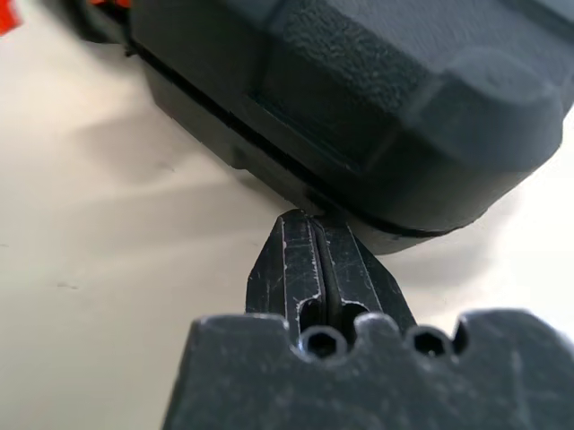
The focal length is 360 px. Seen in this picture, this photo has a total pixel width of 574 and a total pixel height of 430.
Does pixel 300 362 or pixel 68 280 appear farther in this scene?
pixel 68 280

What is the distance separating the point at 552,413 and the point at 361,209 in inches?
2.08

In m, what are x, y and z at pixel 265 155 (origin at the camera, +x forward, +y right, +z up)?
(0.096, -0.005, 0.016)

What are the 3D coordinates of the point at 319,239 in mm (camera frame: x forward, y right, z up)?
(76, 8, -6)

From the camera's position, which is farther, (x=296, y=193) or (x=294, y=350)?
(x=296, y=193)

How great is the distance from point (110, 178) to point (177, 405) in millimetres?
98

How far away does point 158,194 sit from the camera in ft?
0.39

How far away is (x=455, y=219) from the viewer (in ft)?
0.29

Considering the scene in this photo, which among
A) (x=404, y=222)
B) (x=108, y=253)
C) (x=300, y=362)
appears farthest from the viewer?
(x=108, y=253)

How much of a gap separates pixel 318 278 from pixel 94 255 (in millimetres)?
78

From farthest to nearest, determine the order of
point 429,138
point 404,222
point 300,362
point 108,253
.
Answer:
point 108,253
point 404,222
point 429,138
point 300,362

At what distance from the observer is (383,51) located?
0.07m

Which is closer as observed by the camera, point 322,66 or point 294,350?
point 294,350

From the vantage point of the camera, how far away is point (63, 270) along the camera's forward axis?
106 millimetres

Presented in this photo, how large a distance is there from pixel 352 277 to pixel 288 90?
0.136 ft

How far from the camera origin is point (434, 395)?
4.3cm

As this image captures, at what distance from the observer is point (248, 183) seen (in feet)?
0.41

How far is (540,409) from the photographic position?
0.04 metres

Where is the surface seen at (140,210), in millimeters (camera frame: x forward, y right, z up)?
(117, -47, 1)

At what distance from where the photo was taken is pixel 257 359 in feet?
0.15

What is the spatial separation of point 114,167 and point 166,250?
37 mm

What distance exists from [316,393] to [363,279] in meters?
0.03

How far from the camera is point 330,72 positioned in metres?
0.07
